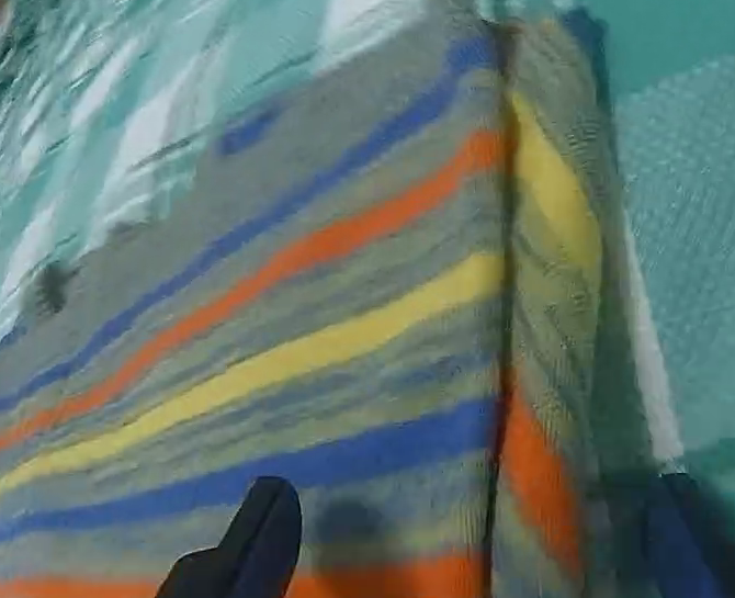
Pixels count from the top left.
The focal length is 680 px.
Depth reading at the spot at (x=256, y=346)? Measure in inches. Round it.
7
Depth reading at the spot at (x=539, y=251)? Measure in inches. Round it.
5
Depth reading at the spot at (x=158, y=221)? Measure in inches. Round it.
10
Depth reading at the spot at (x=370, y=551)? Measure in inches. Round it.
5
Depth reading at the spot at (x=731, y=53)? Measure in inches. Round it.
5
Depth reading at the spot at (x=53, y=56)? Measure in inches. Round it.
40
